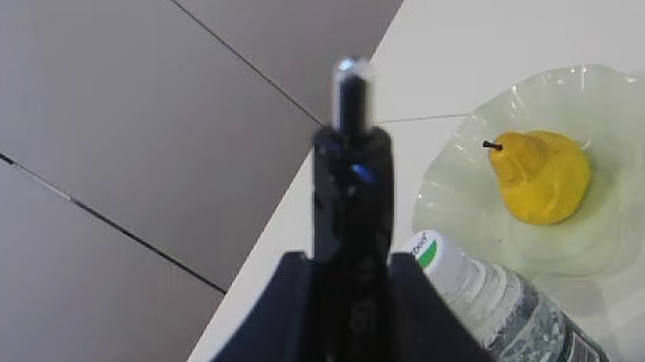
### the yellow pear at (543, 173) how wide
around 7.0 cm

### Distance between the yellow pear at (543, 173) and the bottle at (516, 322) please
around 17.3 cm

